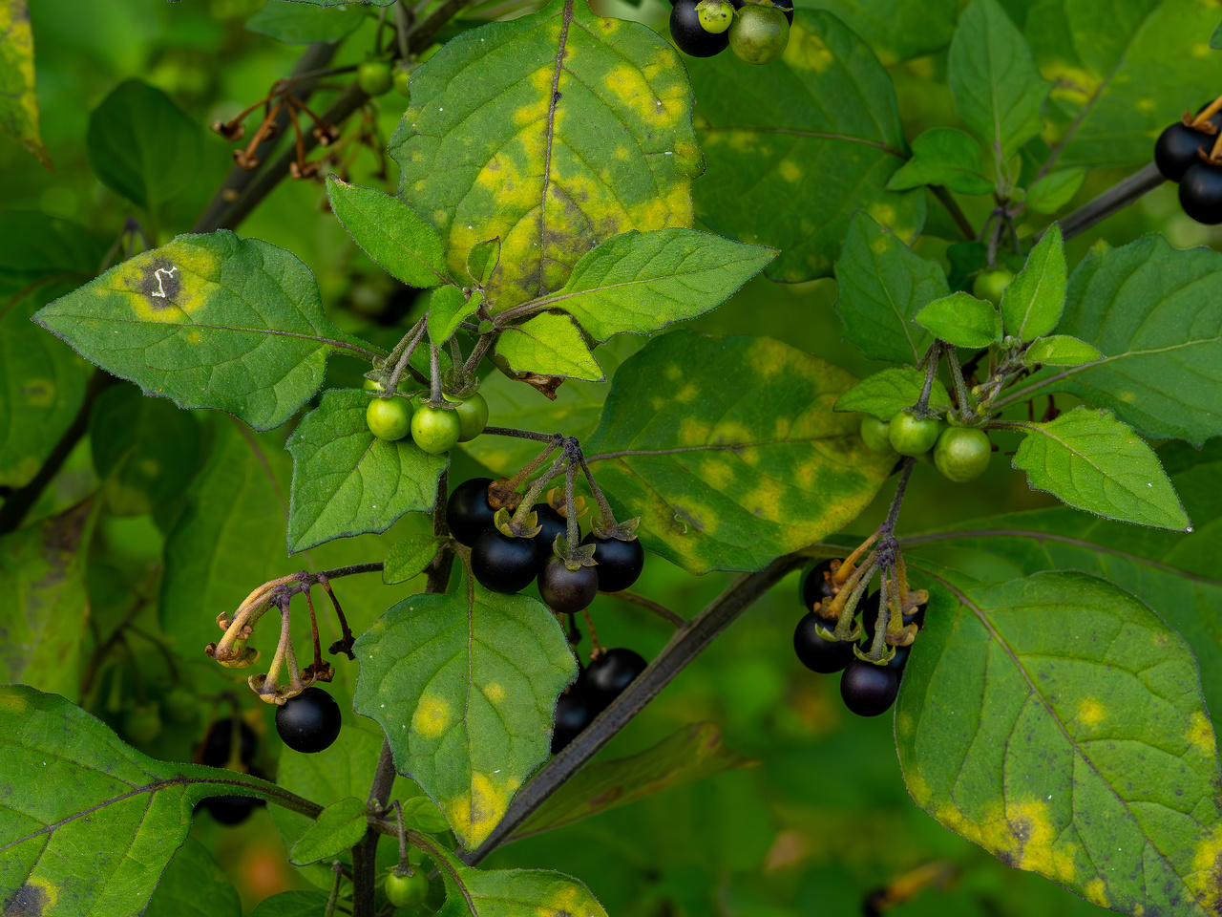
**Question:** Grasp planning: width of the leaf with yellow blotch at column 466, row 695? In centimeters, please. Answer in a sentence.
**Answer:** My estimate is 2.5 cm.

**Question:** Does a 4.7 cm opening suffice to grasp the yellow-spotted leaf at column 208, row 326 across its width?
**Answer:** Yes

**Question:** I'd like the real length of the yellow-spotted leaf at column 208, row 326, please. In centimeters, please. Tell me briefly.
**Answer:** 3.7 cm, roughly.

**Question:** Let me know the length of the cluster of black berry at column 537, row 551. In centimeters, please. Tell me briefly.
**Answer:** Best guess, 2.2 cm.

